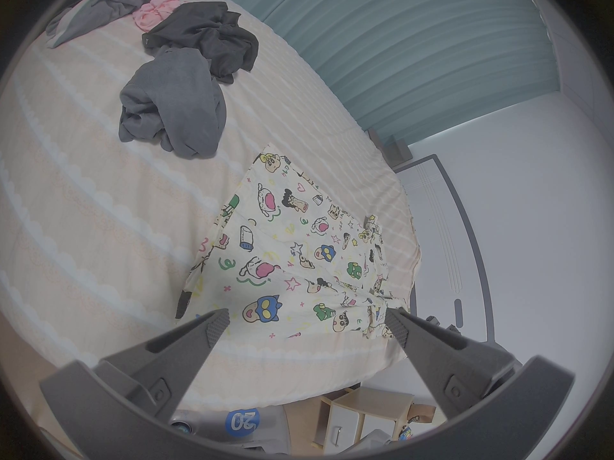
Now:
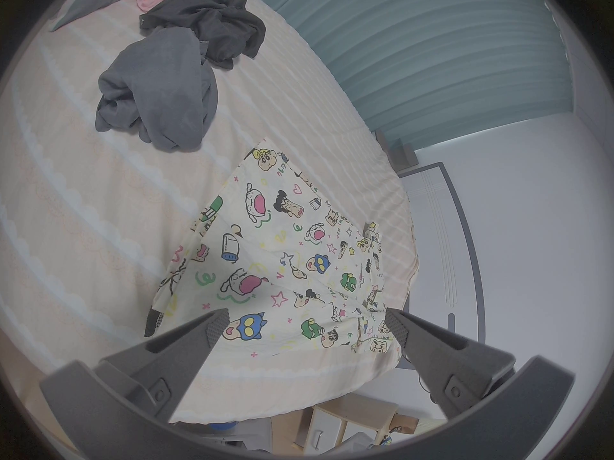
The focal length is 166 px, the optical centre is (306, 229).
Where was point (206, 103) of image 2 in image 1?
[217, 115]
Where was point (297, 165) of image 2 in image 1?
[299, 166]
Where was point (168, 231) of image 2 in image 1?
[195, 226]
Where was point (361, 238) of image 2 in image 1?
[363, 230]
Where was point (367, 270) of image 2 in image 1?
[371, 260]
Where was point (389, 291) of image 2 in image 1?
[394, 280]
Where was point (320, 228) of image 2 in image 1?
[324, 221]
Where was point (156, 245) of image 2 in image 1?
[185, 238]
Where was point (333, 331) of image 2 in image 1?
[344, 315]
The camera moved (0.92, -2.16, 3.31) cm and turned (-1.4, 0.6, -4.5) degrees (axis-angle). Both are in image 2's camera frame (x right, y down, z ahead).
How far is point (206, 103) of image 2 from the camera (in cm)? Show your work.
In image 1: (217, 115)
Lens distortion: too large to triangulate
Depth ≈ 16.4 cm
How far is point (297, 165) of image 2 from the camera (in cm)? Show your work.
In image 1: (299, 166)
Lens distortion: small
Without the rotation = (299, 166) rotated by (1.4, -0.6, 4.5) degrees = (302, 161)
Disparity in x = 302 - 297 = 5 px, too small to triangulate
Depth ≈ 33.0 cm
